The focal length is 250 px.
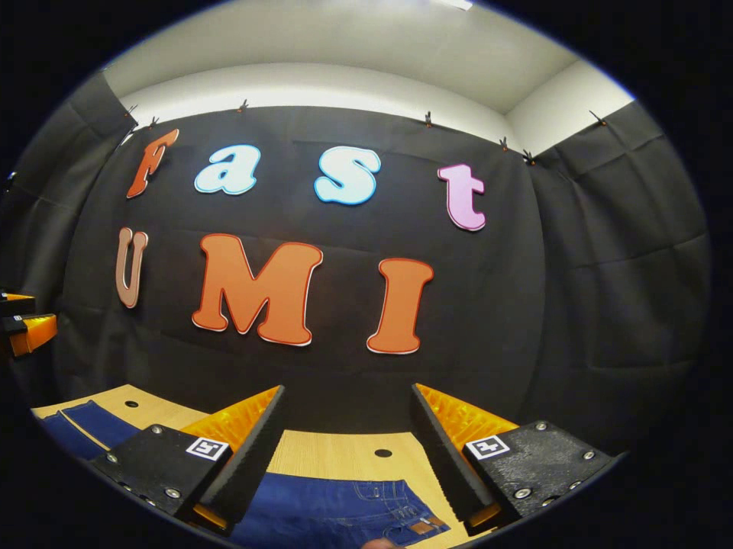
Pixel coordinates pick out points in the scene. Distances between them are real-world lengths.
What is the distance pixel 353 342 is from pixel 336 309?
0.113 m

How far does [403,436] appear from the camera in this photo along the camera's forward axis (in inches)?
25.43

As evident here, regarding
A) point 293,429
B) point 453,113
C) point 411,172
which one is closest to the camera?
point 293,429

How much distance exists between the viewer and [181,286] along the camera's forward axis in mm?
567

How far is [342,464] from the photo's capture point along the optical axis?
45.5 cm

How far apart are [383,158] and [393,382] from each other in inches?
31.37

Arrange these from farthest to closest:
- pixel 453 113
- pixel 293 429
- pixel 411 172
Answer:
1. pixel 453 113
2. pixel 411 172
3. pixel 293 429

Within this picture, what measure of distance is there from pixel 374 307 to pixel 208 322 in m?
0.472

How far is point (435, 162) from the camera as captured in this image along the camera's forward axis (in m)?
0.763

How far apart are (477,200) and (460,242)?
0.688ft

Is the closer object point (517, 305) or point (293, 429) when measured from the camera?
point (293, 429)

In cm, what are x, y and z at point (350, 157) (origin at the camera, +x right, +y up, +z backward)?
(-4.6, 43.3, -71.3)

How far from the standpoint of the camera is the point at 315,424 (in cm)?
59.3

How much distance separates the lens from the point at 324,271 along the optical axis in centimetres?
64.3

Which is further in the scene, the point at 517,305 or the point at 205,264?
the point at 517,305

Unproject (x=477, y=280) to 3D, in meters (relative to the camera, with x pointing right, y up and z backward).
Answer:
(0.356, -0.019, -0.726)

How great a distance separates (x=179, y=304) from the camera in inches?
21.97

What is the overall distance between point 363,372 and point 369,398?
101 mm

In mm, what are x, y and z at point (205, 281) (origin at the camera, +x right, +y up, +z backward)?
(-453, -21, -582)

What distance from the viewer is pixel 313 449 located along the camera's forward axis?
1.704 ft

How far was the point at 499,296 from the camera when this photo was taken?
2.422ft

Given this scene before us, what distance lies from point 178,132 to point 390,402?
1.348m
